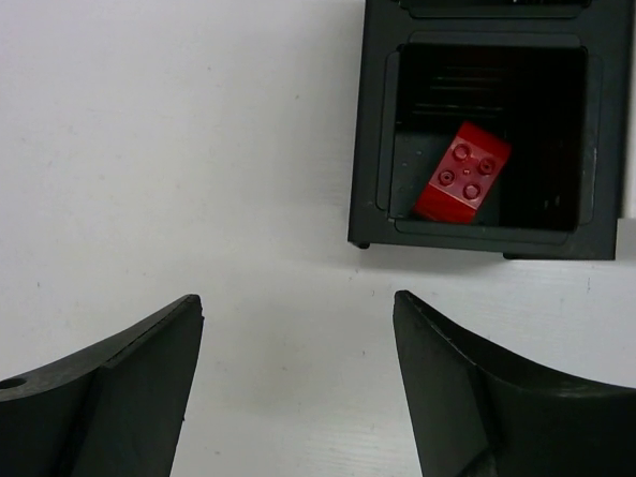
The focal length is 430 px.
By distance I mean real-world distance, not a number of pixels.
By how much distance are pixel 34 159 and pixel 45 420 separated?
0.36 metres

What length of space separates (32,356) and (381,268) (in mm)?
294

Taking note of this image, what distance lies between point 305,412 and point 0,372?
26.0 cm

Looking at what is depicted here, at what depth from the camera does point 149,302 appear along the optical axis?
33.0 centimetres

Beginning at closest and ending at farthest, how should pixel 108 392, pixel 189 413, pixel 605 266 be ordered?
pixel 108 392, pixel 605 266, pixel 189 413

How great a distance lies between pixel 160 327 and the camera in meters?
0.11

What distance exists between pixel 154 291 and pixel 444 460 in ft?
0.93

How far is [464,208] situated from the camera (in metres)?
0.24

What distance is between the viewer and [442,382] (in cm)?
9.4

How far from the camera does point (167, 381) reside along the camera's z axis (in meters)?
0.11

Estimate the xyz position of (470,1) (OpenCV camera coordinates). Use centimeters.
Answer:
(10.1, -15.8, 28.4)

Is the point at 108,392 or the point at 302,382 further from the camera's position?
the point at 302,382

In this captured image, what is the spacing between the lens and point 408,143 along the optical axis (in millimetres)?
291

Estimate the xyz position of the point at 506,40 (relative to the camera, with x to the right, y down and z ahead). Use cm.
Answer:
(7.8, -8.2, 17.6)

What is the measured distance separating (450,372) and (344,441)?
0.810 feet

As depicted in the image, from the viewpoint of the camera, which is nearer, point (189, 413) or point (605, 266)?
point (605, 266)

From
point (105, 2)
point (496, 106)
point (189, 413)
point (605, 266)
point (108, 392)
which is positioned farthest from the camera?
point (105, 2)

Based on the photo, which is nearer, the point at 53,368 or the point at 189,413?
the point at 53,368

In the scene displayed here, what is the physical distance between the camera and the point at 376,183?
0.18 metres

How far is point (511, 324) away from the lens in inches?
11.52

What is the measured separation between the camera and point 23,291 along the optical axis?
346 millimetres

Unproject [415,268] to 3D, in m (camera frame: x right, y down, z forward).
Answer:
(0.070, 0.022, 0.304)

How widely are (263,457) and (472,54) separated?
295 mm
